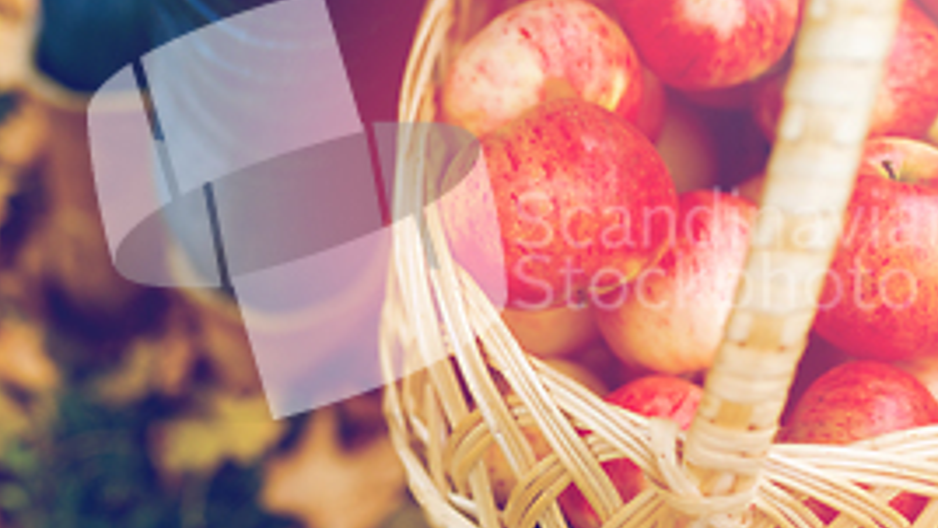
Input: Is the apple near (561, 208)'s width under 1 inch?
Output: No.
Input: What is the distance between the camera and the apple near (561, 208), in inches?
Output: 17.3 inches.
